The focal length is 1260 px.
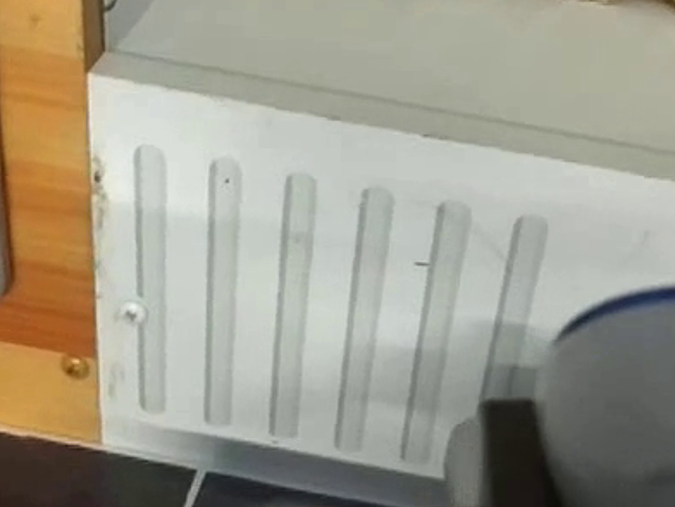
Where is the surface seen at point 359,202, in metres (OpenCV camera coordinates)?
(0.005, -0.012, 0.300)

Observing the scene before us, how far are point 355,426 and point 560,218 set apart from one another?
8.8 cm

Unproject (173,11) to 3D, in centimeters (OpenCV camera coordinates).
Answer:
(-4.0, -6.0, 32.5)

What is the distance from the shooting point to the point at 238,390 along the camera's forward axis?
342mm

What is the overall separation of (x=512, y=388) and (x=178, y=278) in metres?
0.090

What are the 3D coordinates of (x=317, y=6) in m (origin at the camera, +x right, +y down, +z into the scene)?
(-0.005, -0.065, 0.338)

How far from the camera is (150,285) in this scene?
1.072 feet

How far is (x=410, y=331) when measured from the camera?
1.046 feet

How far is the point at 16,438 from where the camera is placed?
36.4 cm

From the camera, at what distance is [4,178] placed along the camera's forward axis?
1.035 ft

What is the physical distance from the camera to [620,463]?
0.451 ft

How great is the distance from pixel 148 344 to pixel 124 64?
3.05 inches

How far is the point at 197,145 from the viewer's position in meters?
0.300

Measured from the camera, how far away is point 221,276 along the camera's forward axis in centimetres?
32.1

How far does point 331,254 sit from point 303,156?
0.028 metres

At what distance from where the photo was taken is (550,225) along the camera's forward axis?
29.2 centimetres

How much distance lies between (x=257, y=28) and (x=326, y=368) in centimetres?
8.8

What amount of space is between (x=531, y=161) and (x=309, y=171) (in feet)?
0.170
